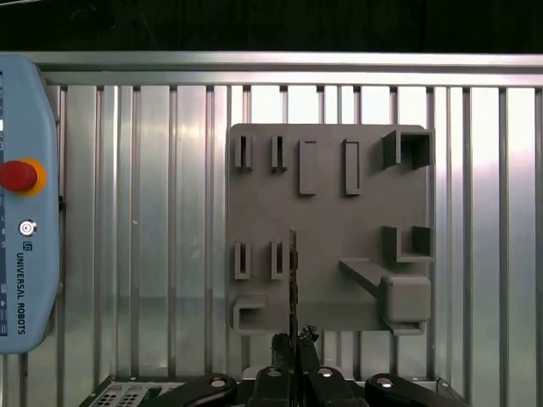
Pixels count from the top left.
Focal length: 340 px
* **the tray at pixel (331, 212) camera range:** 350 mm.
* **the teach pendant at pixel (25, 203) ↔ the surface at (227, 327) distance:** 235 mm.
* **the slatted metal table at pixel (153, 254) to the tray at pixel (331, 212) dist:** 193 mm.
